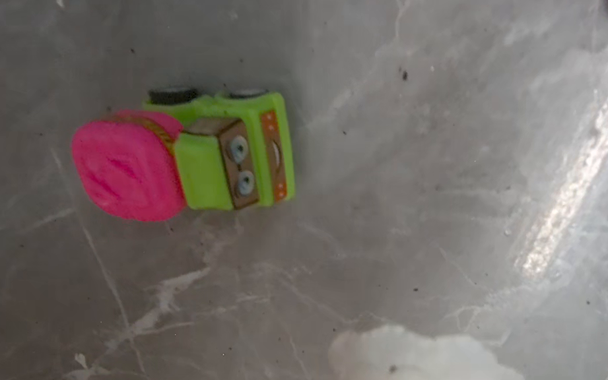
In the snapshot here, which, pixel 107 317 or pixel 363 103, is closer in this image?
pixel 363 103

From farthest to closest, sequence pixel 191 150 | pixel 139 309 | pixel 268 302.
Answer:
pixel 139 309 > pixel 268 302 > pixel 191 150

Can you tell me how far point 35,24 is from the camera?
160mm

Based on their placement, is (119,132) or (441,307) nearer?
(119,132)

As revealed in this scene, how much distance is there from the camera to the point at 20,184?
18.6 cm

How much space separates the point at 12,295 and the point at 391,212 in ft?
0.55

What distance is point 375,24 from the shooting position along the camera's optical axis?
0.12 metres

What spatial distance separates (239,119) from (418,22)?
5.3cm

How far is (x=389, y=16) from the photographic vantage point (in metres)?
0.12

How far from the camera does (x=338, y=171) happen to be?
0.14 meters

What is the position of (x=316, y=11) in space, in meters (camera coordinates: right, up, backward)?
(0.005, 0.045, -0.128)

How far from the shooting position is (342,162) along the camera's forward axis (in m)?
0.14

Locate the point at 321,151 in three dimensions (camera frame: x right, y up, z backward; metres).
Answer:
(0.006, 0.011, -0.141)

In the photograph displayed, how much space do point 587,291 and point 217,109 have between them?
121 mm

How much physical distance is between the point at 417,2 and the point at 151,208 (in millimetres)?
86

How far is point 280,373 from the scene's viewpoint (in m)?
0.18

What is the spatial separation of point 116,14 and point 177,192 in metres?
0.06

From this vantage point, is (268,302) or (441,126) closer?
(441,126)

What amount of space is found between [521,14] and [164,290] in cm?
15.1

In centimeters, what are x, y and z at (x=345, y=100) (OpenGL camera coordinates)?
(1.3, 2.4, -13.3)

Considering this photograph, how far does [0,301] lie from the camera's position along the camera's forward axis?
214mm

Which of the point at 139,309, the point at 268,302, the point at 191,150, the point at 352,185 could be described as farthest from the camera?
the point at 139,309

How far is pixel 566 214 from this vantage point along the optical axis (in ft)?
0.39
